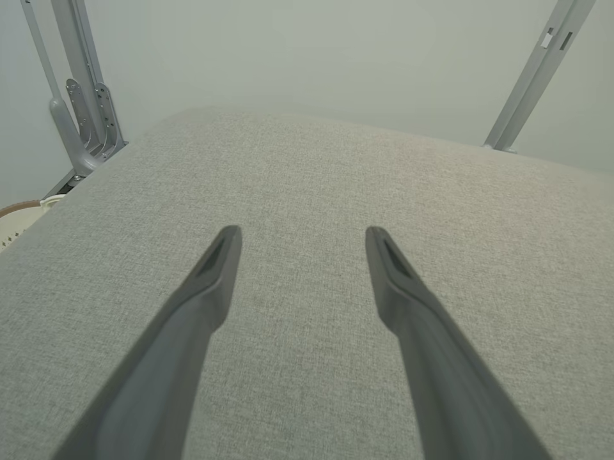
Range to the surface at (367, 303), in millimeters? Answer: around 219mm
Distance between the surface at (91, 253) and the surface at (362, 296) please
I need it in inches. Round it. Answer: around 8in
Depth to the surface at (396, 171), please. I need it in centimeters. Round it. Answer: around 35cm
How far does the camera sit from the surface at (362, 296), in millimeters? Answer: around 222mm
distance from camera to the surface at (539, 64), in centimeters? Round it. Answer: around 63cm
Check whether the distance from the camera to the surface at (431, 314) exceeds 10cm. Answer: no
